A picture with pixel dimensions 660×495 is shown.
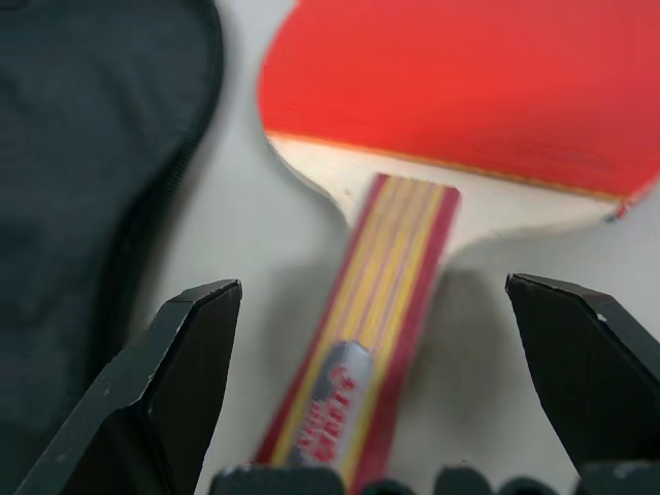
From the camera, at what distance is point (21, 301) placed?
0.457 feet

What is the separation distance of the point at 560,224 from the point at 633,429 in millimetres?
65

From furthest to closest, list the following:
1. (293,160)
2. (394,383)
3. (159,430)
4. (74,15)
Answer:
(74,15) > (293,160) > (394,383) > (159,430)

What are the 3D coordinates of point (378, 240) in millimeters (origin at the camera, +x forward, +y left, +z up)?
(113, -15, 2)

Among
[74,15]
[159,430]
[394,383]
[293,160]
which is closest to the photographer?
[159,430]

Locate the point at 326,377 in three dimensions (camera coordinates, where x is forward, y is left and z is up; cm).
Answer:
(9.6, 0.0, -3.1)

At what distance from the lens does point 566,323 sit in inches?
3.09

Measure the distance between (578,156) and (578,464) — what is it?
0.279ft

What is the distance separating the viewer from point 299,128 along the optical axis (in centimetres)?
14.4

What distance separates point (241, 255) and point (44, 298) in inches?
2.73

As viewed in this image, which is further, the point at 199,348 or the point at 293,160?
the point at 293,160

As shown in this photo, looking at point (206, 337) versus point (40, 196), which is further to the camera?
point (40, 196)

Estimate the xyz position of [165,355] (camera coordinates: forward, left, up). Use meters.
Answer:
(0.065, 0.026, -0.017)

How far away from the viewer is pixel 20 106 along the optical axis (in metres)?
0.187

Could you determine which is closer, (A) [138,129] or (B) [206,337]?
(B) [206,337]

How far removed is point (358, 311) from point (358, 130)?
67 mm

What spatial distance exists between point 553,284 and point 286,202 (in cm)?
9.4

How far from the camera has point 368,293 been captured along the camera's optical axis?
0.106m

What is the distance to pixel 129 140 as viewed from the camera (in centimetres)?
16.6

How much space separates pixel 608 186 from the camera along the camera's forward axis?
11.3cm

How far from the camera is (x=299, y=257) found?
140 mm

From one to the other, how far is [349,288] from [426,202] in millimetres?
34

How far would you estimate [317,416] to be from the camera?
9.2 cm
